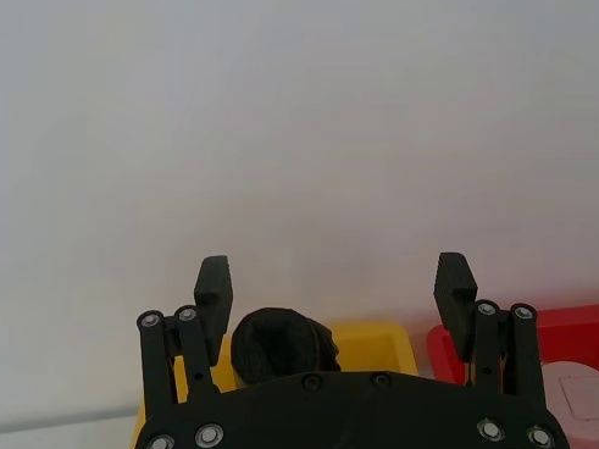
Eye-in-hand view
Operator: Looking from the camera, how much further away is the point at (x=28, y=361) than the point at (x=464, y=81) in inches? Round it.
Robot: 4 in
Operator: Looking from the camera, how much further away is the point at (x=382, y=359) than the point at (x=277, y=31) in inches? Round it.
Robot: 5 in
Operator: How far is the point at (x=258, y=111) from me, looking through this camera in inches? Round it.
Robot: 10 in
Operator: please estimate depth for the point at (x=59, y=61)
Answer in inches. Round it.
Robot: 9 in
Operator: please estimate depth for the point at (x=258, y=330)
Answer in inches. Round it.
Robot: 9 in
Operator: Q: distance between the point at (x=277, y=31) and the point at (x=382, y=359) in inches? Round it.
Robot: 9 in
